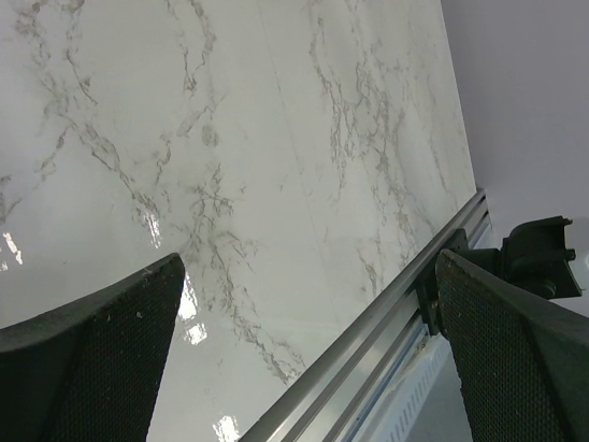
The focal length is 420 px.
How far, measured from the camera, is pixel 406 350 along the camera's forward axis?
421 millimetres

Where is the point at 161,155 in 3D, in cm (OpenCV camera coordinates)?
(-6.8, -3.4, 21.6)

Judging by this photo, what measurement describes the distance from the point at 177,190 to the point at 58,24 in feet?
0.295

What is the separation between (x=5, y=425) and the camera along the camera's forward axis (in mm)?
68

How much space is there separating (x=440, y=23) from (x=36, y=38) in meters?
0.654

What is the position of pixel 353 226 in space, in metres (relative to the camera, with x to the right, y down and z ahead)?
(0.051, 0.005, 0.367)

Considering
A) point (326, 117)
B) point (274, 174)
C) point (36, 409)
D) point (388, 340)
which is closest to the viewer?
point (36, 409)

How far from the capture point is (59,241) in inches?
6.84

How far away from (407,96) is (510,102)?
1.002ft

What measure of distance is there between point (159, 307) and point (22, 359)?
59 millimetres

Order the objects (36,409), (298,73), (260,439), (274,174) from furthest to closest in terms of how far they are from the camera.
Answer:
(298,73) > (274,174) > (260,439) > (36,409)

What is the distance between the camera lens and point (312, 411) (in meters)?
0.294

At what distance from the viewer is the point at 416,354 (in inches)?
17.17

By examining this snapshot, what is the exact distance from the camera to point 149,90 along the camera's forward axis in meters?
0.214

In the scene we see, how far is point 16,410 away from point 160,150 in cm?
16.2

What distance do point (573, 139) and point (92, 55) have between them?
0.735 m

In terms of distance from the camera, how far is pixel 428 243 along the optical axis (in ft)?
1.702

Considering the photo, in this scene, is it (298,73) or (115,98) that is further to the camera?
(298,73)

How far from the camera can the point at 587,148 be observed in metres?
0.664

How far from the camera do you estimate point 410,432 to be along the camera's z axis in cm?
40.9

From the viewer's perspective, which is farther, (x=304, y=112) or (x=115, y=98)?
(x=304, y=112)

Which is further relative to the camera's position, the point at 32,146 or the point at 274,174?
the point at 274,174

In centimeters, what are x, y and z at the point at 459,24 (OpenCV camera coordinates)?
(28.6, -34.1, 70.4)
